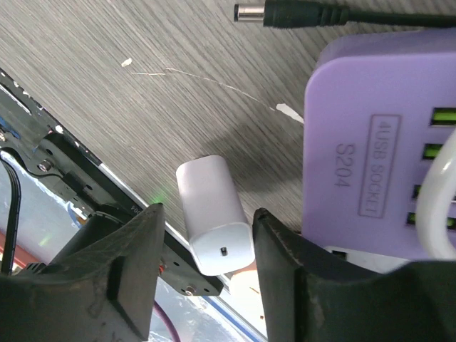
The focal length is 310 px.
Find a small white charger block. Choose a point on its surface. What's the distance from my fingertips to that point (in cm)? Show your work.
Where the fingertips would meet: pixel (207, 212), depth ≈ 14.9 cm
Small white charger block: pixel (220, 236), depth ≈ 13.3 cm
Ahead = object depth − fingertip depth = 13.3 − 14.9 = -1.6 cm
Right of the fingertips ≈ 0.6 cm
Down from the fingertips ≈ 0.9 cm
Straight-line distance = √(ahead² + right² + down²) = √((-1.6)² + 0.6² + 0.9²) = 1.9 cm
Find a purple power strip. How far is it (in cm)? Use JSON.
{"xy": [387, 76], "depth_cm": 7.0}
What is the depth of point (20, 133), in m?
0.254
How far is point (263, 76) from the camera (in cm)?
12.4
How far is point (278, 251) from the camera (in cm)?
9.0
